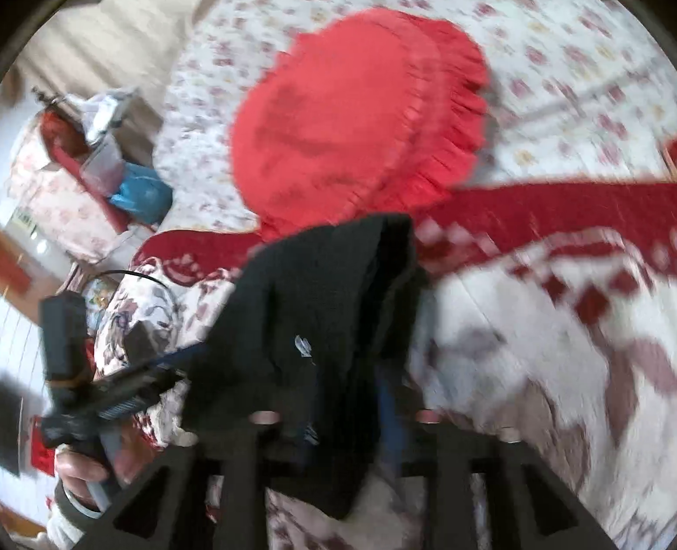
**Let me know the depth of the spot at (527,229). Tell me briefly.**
Somewhere near 6.7 inches.

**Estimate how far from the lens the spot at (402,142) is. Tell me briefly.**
Roughly 9.6 inches from the viewpoint.

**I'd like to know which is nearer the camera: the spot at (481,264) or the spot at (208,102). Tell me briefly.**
Looks like the spot at (481,264).

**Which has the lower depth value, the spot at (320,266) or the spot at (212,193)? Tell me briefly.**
Pretty sure it's the spot at (320,266).

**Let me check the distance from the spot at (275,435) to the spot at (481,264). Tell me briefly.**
About 6.6 inches.

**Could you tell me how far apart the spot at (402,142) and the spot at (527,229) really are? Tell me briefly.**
Estimated: 5.8 inches.

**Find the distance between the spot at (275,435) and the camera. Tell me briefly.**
I'd estimate 2.9 inches.

